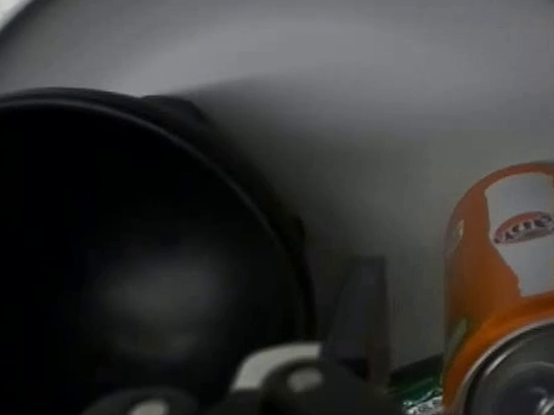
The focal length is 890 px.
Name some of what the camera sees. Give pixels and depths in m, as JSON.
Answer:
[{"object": "small green wrapper", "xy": [418, 390], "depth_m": 0.287}, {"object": "can", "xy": [530, 246], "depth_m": 0.213}]

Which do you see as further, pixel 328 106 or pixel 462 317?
pixel 328 106

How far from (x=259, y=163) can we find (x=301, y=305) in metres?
0.069

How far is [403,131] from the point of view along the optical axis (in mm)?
279

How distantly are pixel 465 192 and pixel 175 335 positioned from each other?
0.360ft

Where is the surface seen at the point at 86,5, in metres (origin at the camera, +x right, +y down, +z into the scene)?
(-0.055, -0.060, 0.279)

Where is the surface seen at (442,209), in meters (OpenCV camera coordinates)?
(0.054, 0.001, 0.286)

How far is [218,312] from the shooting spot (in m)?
0.310

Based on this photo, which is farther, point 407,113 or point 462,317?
point 407,113

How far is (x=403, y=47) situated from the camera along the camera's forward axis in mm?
269

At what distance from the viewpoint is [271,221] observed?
23.2 cm

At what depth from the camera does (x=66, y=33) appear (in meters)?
0.284

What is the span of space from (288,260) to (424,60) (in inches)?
3.16

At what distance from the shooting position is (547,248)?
0.210 metres

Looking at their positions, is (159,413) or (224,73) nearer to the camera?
(159,413)

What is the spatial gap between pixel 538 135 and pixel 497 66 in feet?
0.085

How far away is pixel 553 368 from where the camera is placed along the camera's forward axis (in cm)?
18.5

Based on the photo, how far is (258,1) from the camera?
27.3 cm
